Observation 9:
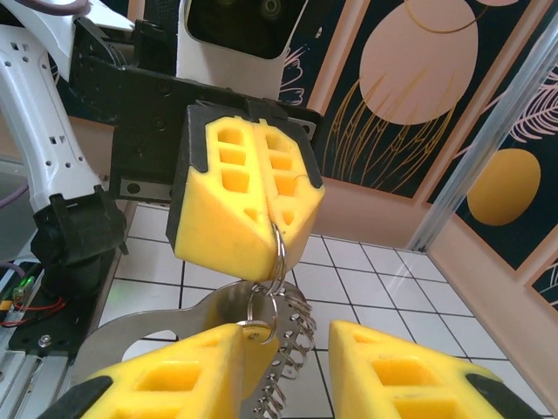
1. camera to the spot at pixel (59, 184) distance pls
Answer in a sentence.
The distance between the lens and the spot at pixel (59, 184) is 14.5 inches.
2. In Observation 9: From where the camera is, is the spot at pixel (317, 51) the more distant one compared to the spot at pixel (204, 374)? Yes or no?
yes
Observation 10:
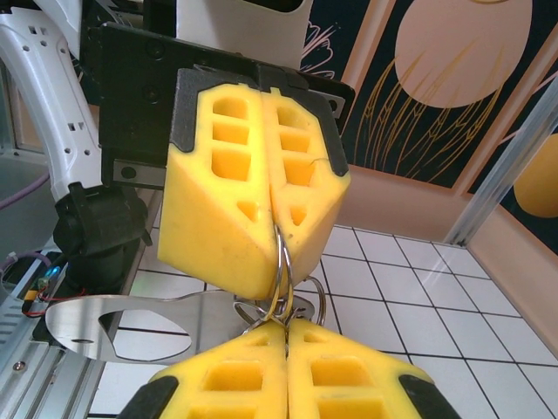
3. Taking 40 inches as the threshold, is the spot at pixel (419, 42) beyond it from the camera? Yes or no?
no
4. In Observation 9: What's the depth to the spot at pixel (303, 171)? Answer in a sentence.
By my estimate, the spot at pixel (303, 171) is 5.2 inches from the camera.
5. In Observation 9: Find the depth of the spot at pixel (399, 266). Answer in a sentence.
The spot at pixel (399, 266) has a depth from the camera of 31.0 inches.
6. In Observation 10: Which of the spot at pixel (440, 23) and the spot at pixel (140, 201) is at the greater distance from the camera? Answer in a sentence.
Between the spot at pixel (140, 201) and the spot at pixel (440, 23), the one that lies farther from the camera is the spot at pixel (440, 23).
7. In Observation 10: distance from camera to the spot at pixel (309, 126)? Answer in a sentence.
The camera's distance to the spot at pixel (309, 126) comes out to 4.3 inches.
